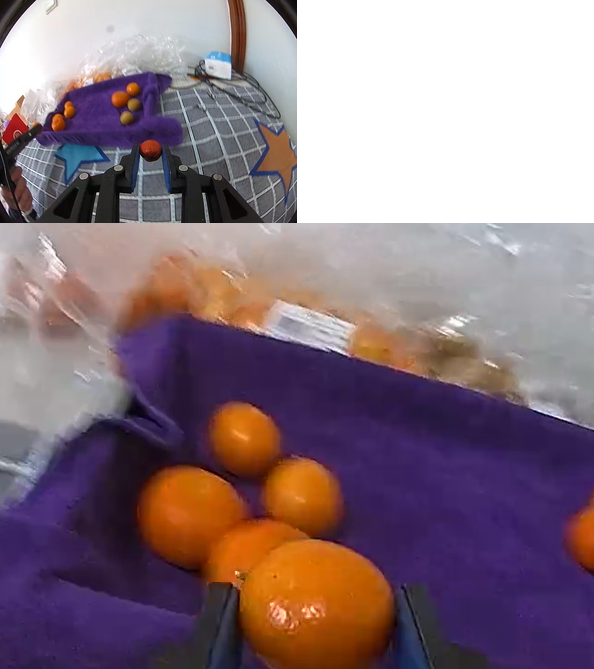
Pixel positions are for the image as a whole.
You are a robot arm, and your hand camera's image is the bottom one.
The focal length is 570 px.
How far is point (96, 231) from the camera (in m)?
0.33
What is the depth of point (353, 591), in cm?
10.5
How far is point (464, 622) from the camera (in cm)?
22.3
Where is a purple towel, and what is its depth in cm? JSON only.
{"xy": [456, 461], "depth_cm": 32.8}
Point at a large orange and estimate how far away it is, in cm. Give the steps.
Position in the image: (317, 614)
Opposite edges: (241, 614), (396, 614)
Size in the image = 396 - 241 = 155 px
Actual size: about 3.0 cm
Distance from the camera = focal length * actual size / size in the image = 570 * 3.0 / 155 = 11.0 cm
